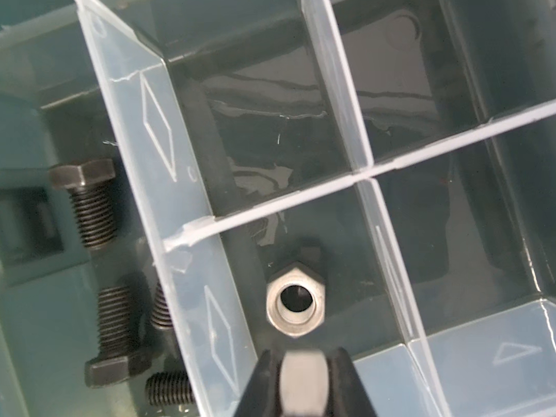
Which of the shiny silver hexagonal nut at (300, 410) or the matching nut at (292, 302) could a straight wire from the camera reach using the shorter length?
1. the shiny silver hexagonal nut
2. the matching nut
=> 1
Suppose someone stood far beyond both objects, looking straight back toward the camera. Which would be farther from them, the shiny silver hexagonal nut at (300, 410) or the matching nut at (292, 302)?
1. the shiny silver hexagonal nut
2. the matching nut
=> 1
